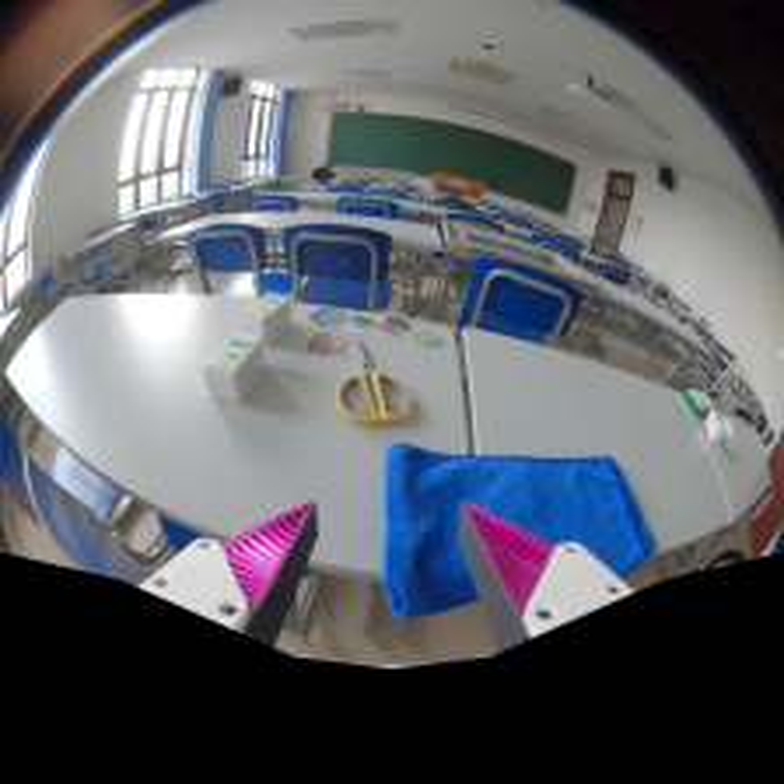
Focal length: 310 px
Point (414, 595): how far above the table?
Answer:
1.0 in
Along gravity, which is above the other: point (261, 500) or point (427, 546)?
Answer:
Point (427, 546)
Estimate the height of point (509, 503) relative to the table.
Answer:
0.6 in
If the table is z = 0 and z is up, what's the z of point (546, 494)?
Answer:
0.6 in
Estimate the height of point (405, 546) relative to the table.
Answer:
1.4 in
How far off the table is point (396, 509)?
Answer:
1.2 in
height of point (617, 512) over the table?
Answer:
0.6 in
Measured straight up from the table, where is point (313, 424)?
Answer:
0.0 in
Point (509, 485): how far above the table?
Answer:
0.7 in
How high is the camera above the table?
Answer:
9.4 in
